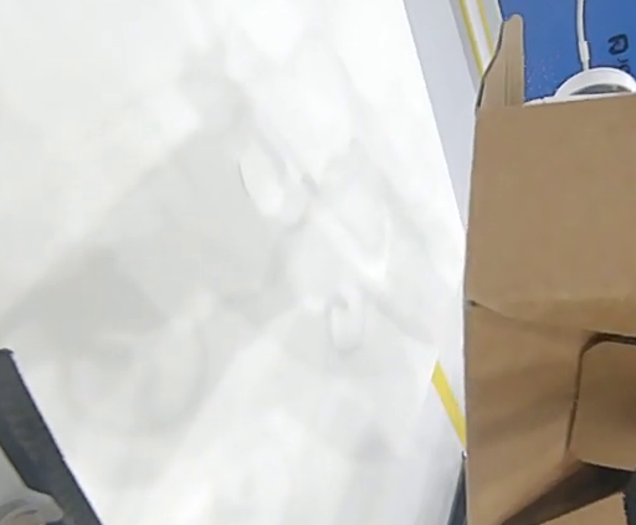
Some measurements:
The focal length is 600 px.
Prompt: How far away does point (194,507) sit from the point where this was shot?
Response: 28.4 cm, roughly.

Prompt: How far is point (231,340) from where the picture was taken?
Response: Its depth is about 32.8 cm.

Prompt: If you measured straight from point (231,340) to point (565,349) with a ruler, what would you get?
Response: ~24.5 cm

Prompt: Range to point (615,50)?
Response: I'd say 277.8 cm.

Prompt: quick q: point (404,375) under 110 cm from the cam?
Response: yes

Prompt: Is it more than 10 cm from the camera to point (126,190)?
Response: yes

